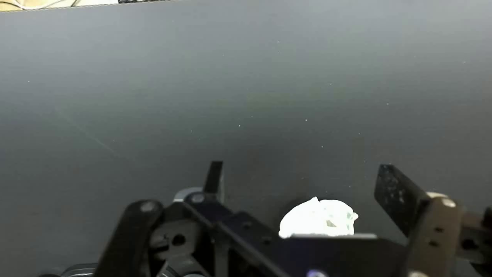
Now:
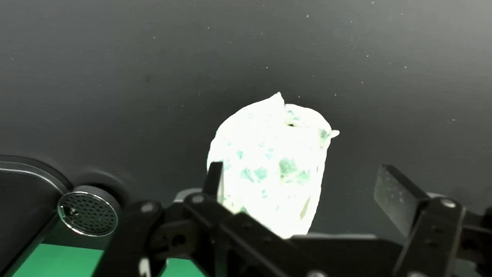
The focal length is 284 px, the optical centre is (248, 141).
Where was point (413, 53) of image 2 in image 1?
[392, 154]
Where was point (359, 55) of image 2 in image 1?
[359, 161]
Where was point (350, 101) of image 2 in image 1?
[360, 188]
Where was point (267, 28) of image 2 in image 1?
[299, 156]
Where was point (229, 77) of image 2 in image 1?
[280, 187]
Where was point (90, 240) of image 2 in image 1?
out of view
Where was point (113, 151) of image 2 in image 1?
hidden
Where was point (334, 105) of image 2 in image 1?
[351, 193]
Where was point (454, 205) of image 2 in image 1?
on the gripper
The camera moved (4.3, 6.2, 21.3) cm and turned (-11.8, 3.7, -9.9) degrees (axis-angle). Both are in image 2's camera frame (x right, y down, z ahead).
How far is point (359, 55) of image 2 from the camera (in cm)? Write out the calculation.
Match in image 1: (359, 161)
Lens distortion: small
Corrected for the turn = (359, 161) rotated by (11.8, -3.7, 9.9) degrees = (338, 120)
Disparity in y = 120 − 55 = 65 px
Pixels from centre = 120 − 141 = -21 px
Depth = (focal length × move down − pixels from centre × move ahead) ÷ disparity = (284 × 6.2 − (-21) × 21.3) ÷ 65 = (1760.8 − (-447.3)) ÷ 65 = 2208.1 ÷ 65 = 34.0 cm
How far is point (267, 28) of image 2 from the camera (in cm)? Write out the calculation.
Match in image 1: (299, 156)
Lens distortion: small
Corrected for the turn = (299, 156) rotated by (11.8, -3.7, 9.9) degrees = (282, 105)
Disparity in y = 105 − 28 = 77 px
Pixels from centre = 105 − 141 = -36 px
Depth = (focal length × move down − pixels from centre × move ahead) ÷ disparity = (284 × 6.2 − (-36) × 21.3) ÷ 77 = (1760.8 − (-766.8)) ÷ 77 = 2527.6 ÷ 77 = 32.8 cm
